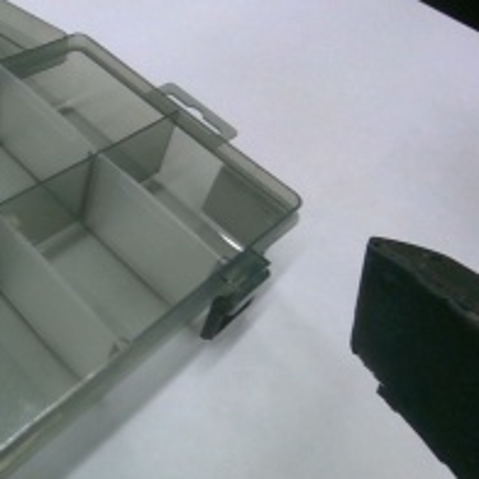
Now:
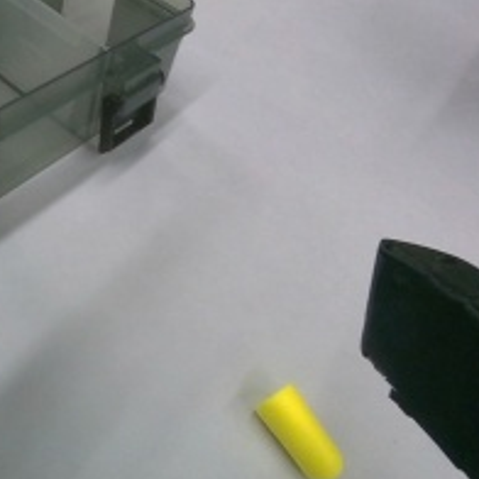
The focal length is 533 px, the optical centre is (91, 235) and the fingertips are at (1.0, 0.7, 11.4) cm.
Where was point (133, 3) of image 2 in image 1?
[237, 182]
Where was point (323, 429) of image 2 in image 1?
out of view
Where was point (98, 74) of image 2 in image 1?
[216, 280]
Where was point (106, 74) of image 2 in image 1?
[222, 280]
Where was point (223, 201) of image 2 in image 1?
[318, 393]
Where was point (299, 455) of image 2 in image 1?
out of view
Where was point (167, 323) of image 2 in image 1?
out of view
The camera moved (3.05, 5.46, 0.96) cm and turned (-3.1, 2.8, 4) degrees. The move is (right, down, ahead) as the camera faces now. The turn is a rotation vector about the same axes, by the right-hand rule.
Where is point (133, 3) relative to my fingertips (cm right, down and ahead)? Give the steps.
Same point in image 1: (237, 182)
Lens distortion: small
Without the rotation = (237, 182) rotated by (3.1, -2.8, -4) degrees = (205, 144)
Shift in y = 144 - 3 = 141 px
Pixels from centre = 144 - 235 = -91 px
Depth = (focal length · move down - pixels from centre · move ahead) / shift = (533 · 5.46 - (-91) · 0.96) / 141 = (2910.18 - (-87.36)) / 141 = 2997.54 / 141 = 21.3 cm
Right of the camera = (x - centre x) · depth / focal length = (133 - 91) · 21.3 / 533 = 1.7 cm
Down from the camera = (y - centre y) · depth / focal length = (3 - 235) · 21.3 / 533 = -9.3 cm
Offset = (right, down, depth) - fingertips = (1.7, -9.3, 21.3) - (1.0, 0.7, 11.4) = (0.7, -10.0, 9.9) cm
Between the fingers? no
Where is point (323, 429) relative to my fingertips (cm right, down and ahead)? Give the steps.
Same point in image 1: out of view, so can't triangulate
Depth ≈ 13.8 cm
Right of the camera = (x - centre x) · depth / focal length = (323 - 91) · 13.8 / 533 = 6.0 cm
Down from the camera = (y - centre y) · depth / focal length = (429 - 235) · 13.8 / 533 = 5.0 cm
Offset = (right, down, depth) - fingertips = (6.0, 5.0, 13.8) - (1.0, 0.7, 11.4) = (5.0, 4.3, 2.4) cm
Between the fingers? no
